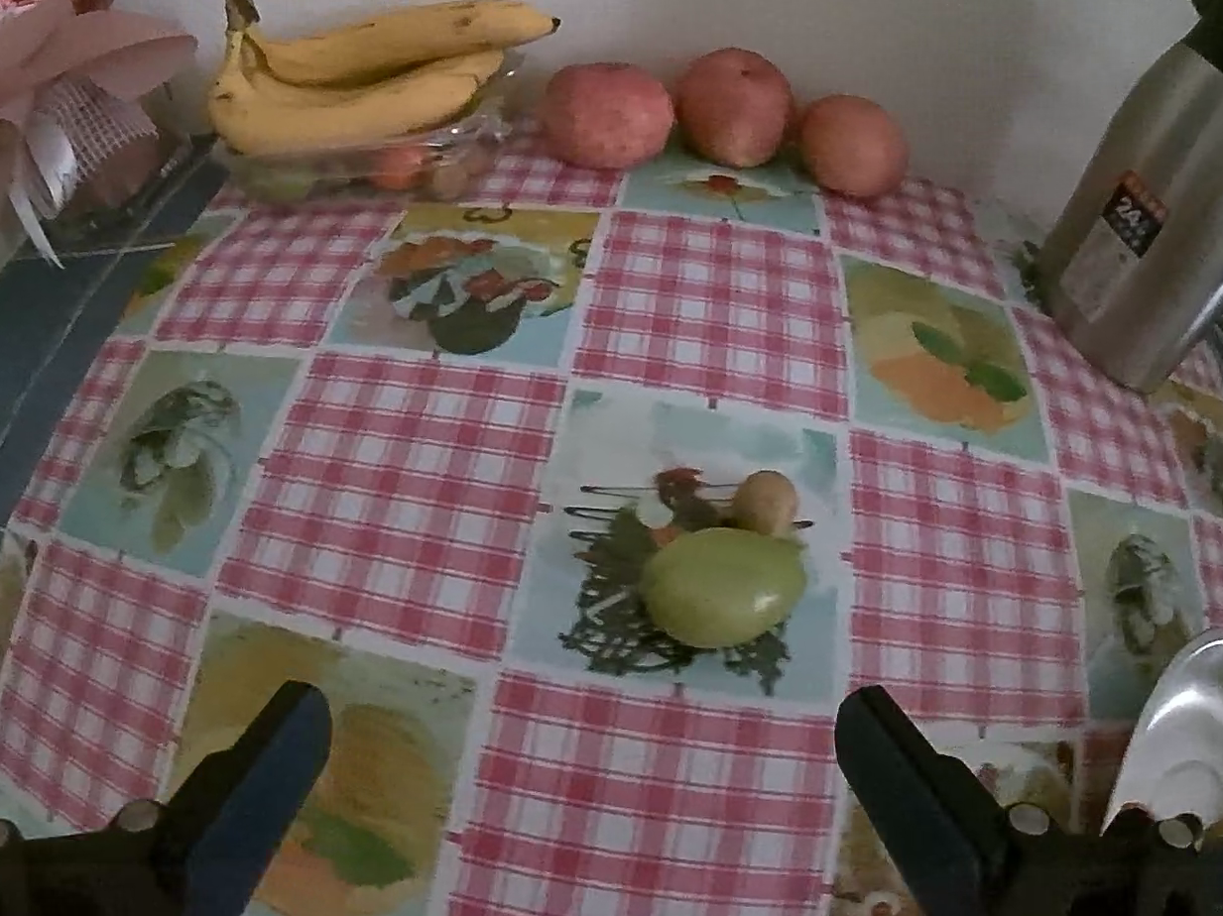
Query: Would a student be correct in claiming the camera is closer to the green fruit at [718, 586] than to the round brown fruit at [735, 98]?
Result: yes
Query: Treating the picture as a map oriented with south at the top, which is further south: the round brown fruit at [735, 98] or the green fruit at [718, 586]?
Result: the round brown fruit
